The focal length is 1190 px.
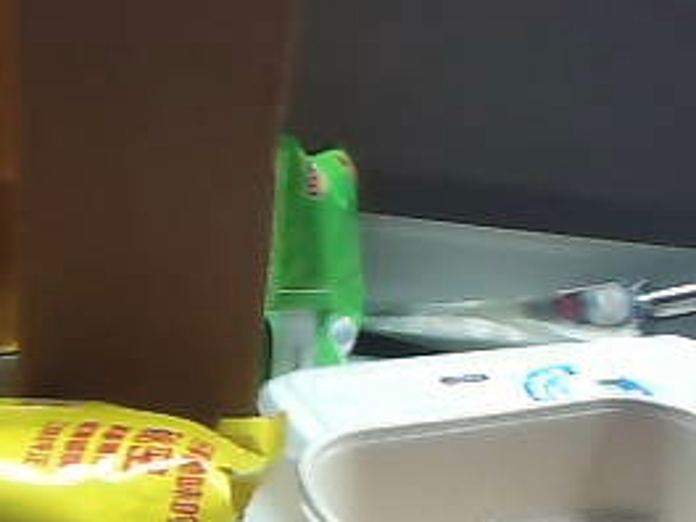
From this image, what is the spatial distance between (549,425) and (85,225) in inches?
7.69

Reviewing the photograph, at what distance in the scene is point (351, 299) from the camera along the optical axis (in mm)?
598

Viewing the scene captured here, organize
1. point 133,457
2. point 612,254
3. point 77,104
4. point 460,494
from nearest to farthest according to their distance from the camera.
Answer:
point 133,457
point 77,104
point 460,494
point 612,254

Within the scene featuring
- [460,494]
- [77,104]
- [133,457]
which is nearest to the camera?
[133,457]

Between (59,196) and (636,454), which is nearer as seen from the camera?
(59,196)

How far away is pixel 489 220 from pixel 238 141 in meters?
0.32

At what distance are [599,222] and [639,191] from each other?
2.9 centimetres

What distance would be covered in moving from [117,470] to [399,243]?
1.245 ft

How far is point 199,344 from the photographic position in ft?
1.47

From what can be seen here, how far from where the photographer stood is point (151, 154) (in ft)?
1.39

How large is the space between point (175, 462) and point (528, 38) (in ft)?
1.30

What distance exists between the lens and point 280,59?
0.42 m

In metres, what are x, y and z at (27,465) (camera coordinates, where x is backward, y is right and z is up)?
(-0.362, -0.097, -0.062)

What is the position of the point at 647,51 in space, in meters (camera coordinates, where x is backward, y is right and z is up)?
(-0.685, 0.168, 0.117)

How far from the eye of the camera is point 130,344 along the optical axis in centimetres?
44.5

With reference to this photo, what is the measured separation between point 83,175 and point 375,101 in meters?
0.30

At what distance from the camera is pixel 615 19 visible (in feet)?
2.23

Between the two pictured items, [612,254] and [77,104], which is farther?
[612,254]

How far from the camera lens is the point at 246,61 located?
416 millimetres

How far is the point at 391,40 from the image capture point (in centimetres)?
68.7

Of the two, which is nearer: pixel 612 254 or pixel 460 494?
pixel 460 494

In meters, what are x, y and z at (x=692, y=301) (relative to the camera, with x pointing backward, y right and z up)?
(-0.654, 0.189, -0.022)

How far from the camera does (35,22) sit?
40.3 centimetres
